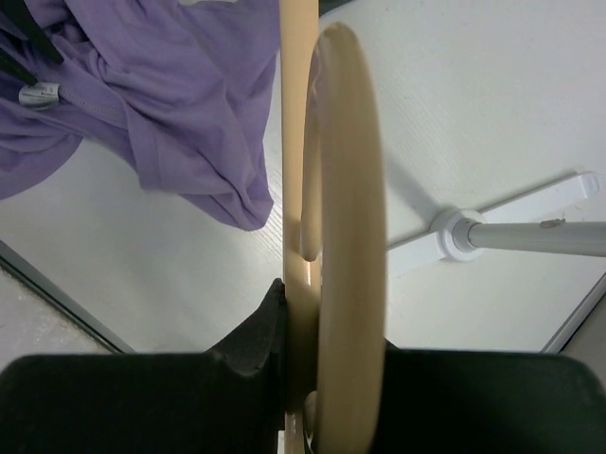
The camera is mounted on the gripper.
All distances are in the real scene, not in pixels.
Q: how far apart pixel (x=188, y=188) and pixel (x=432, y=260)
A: 9.8 inches.
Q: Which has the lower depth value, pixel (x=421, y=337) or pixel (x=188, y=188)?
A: Pixel (x=188, y=188).
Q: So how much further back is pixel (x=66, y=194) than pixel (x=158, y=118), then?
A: 1.8 inches.
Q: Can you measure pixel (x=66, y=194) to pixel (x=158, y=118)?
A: 4.8 inches.
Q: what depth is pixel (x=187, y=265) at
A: 13.9 inches.
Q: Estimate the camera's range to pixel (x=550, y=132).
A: 17.1 inches.
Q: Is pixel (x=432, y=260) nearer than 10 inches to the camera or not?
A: No.
